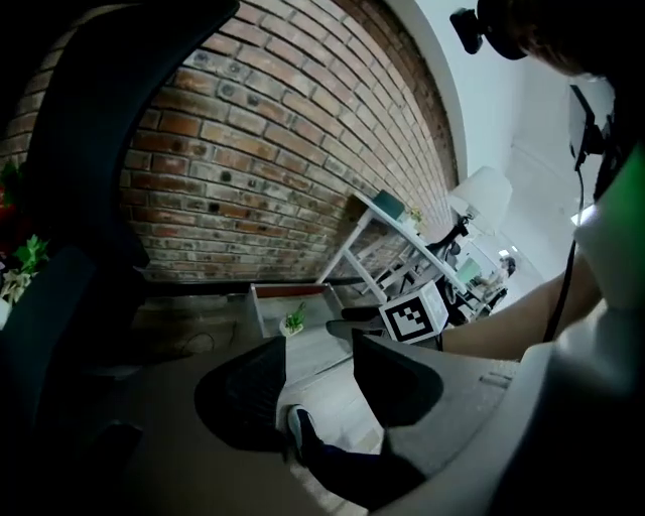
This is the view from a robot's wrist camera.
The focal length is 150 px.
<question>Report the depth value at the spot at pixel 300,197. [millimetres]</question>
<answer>589 millimeters</answer>
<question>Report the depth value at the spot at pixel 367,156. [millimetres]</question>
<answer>581 millimeters</answer>
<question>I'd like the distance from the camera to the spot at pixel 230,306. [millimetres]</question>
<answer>722 millimeters</answer>
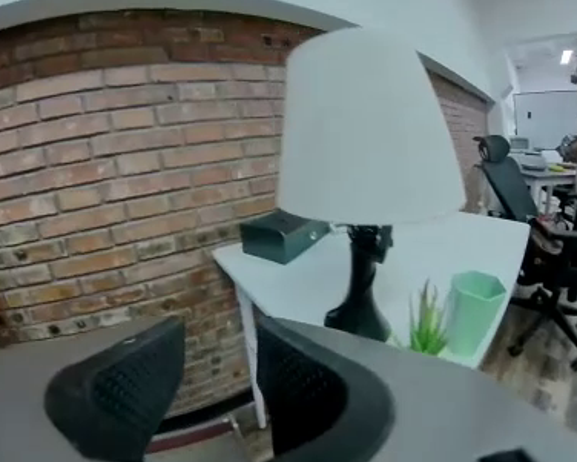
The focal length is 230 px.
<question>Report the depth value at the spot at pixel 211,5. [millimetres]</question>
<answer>432 millimeters</answer>
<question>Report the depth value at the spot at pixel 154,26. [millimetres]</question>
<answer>413 millimeters</answer>
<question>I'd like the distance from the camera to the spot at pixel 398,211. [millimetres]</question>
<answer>193 millimeters</answer>
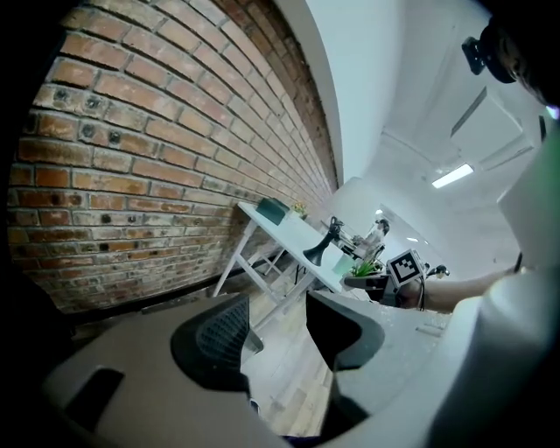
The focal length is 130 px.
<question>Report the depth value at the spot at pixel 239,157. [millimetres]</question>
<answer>499 millimeters</answer>
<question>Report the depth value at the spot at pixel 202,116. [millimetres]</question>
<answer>299 millimeters</answer>
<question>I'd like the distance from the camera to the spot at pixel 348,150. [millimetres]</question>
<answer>1002 millimeters</answer>
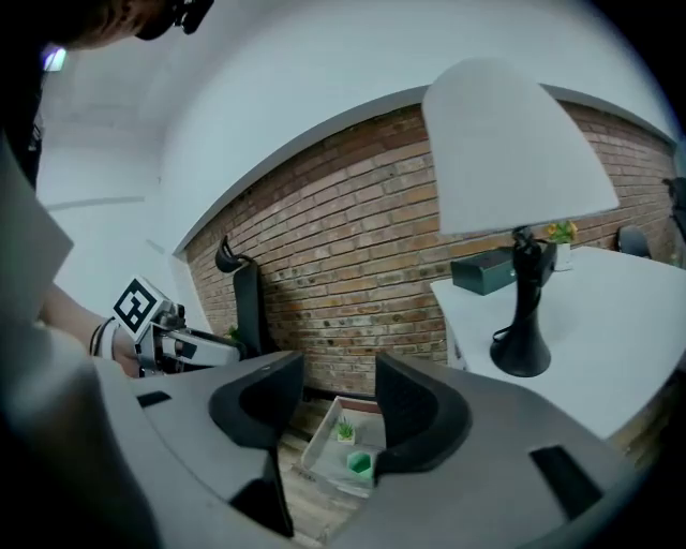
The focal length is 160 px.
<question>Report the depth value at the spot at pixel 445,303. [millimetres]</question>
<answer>395 millimeters</answer>
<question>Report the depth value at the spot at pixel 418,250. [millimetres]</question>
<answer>589 millimeters</answer>
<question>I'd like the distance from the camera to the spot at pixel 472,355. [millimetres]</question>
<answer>204 millimeters</answer>
